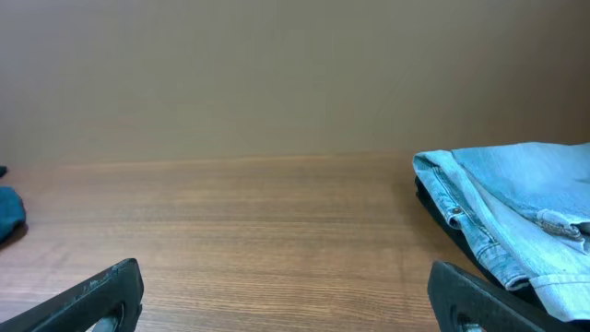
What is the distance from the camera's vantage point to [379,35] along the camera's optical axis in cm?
51.3

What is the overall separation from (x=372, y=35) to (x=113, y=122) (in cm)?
57.0

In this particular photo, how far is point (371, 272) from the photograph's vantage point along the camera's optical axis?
1.080 feet

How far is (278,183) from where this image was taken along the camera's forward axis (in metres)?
0.533

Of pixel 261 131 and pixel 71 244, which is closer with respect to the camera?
pixel 71 244

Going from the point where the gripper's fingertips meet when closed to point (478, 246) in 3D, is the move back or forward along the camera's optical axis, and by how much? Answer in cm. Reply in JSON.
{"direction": "forward", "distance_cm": 19.8}

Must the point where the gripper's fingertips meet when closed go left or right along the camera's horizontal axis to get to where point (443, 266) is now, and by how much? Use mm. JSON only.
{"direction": "right", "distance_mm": 45}

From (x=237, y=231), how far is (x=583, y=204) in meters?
0.394

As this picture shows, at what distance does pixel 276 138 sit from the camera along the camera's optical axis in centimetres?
62.9

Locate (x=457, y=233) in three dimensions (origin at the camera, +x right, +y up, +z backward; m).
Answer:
(0.198, -0.083, -0.356)

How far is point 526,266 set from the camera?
0.245 meters

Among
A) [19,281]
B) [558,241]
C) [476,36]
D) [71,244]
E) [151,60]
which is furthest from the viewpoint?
[151,60]

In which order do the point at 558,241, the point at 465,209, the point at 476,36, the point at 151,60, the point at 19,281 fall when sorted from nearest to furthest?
the point at 558,241
the point at 465,209
the point at 19,281
the point at 476,36
the point at 151,60

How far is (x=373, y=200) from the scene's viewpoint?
17.89 inches

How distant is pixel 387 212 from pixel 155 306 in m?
0.313

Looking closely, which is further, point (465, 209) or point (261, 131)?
point (261, 131)

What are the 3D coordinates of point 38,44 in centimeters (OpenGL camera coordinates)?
(-51.3, 24.2, -59.8)

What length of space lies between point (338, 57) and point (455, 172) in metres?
0.291

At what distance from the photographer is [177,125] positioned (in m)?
0.644

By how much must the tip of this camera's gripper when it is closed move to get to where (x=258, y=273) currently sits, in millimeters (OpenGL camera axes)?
(-39, -91, -250)

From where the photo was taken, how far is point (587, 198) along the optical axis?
1.000 feet

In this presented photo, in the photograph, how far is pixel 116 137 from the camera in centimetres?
67.9

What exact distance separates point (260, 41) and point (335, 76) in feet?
0.492

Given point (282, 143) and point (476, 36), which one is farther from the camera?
point (282, 143)

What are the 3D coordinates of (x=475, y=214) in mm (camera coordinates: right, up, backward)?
(194, -53, -315)

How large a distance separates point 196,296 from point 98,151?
54.9 cm

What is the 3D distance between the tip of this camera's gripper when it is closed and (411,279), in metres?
0.266
